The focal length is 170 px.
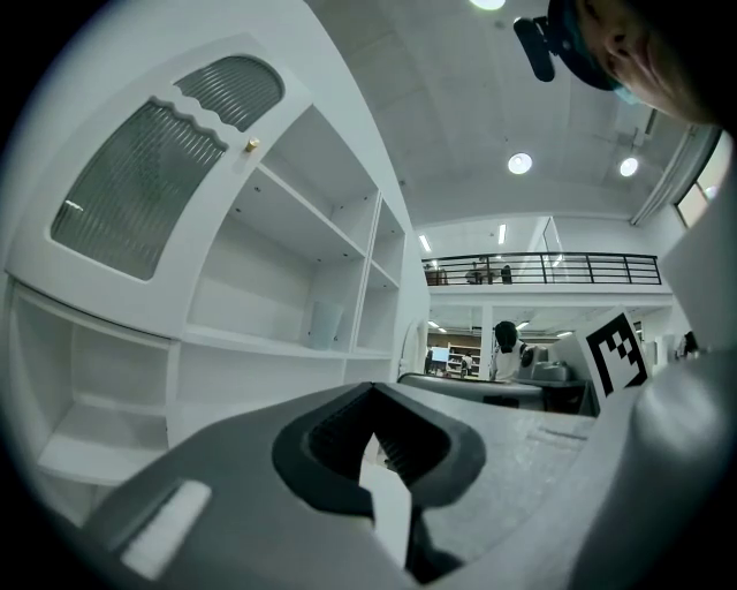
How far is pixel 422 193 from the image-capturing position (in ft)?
13.45

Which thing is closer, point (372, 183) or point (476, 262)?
point (372, 183)

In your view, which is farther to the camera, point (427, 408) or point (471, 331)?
point (471, 331)

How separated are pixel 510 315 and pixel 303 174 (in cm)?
510.5

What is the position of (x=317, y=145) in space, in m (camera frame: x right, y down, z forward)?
(-0.174, -0.501, 0.461)

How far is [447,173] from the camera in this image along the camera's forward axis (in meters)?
3.55

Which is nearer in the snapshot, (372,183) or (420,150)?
(372,183)

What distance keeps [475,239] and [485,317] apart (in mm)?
2531

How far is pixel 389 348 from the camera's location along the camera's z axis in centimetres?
72.4

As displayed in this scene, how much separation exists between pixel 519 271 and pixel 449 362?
3.25 meters

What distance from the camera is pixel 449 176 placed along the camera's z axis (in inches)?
142.25

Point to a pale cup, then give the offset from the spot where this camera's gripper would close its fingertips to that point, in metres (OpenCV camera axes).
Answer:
(323,325), offset (-0.132, 0.027, 0.343)

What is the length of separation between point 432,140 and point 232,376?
15.633 feet

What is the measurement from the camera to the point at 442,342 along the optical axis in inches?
201.80

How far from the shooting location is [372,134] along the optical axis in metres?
1.10

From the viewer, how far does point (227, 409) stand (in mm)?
372

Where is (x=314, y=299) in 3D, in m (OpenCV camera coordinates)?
(-0.200, 0.012, 0.622)

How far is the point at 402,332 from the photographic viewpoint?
4.908 feet
